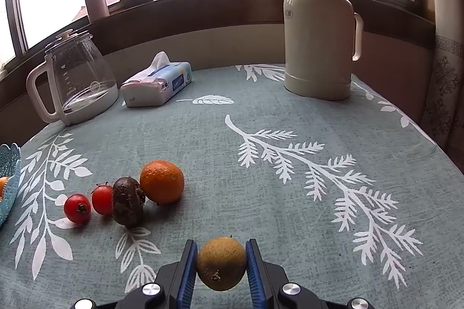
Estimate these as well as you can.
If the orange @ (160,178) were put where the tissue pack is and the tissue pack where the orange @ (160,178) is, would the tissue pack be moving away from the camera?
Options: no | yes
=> no
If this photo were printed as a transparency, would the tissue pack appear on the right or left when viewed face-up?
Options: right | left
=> left
